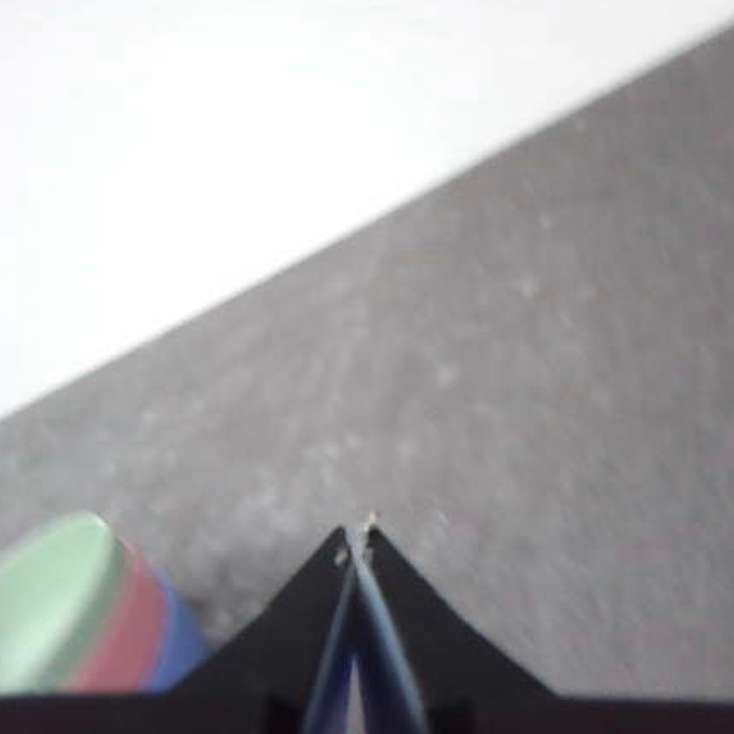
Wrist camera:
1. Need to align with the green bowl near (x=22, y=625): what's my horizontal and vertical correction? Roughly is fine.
Just 0.18m to the left and 0.20m down.
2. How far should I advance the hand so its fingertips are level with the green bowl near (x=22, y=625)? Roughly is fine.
About 0.24m, forward only.
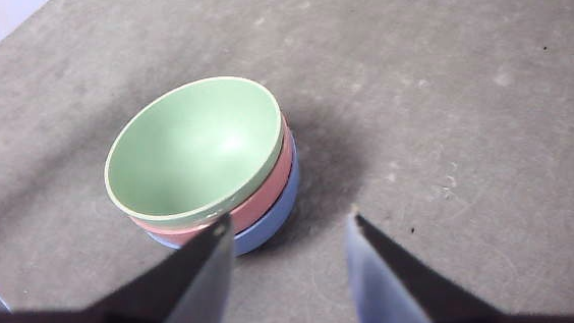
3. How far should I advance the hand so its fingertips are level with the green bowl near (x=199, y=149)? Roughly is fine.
About 0.30m, forward only.
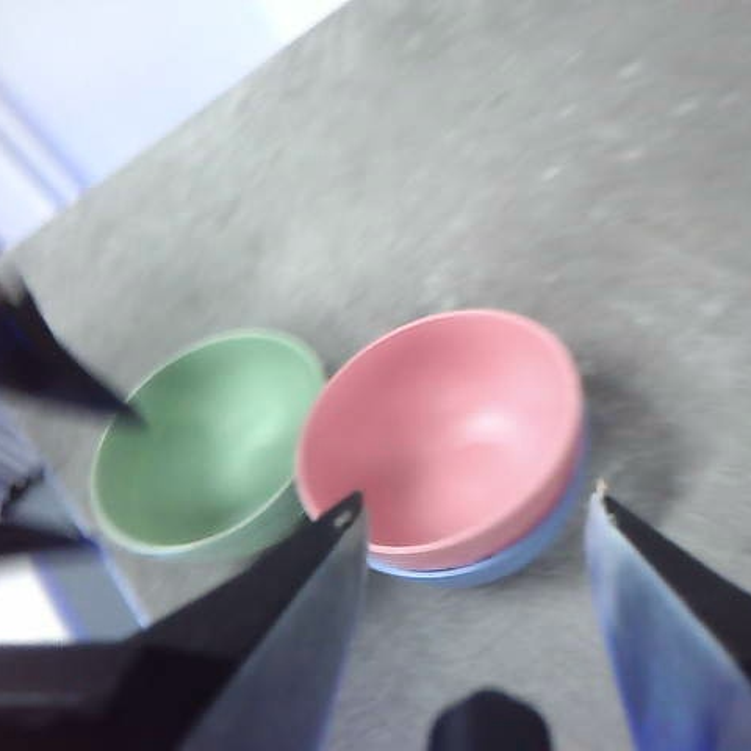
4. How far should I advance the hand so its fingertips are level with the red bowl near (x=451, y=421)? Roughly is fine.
About 0.28m, forward only.
